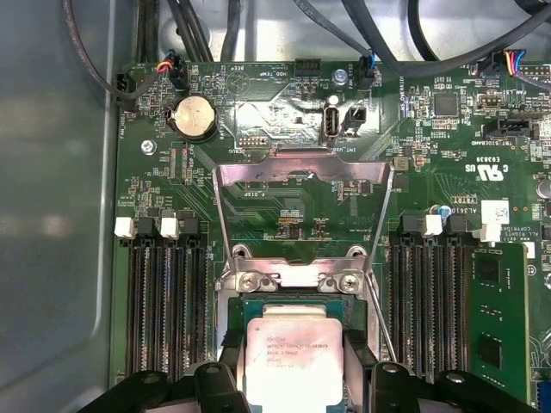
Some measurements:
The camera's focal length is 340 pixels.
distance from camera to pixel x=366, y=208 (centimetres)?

16.4 centimetres.

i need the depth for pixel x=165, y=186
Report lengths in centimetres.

The camera is 16.8 centimetres from pixel x=165, y=186.

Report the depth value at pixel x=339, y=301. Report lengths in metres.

Roughly 0.157 metres from the viewpoint.

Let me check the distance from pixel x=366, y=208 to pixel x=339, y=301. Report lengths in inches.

Around 1.8 inches.

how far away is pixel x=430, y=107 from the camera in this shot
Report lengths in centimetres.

16.7 centimetres or so.

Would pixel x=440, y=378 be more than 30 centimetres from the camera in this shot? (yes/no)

no

